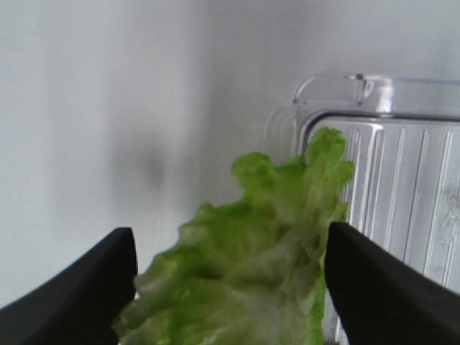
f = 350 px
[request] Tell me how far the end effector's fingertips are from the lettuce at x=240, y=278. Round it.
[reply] Roughly 3 centimetres
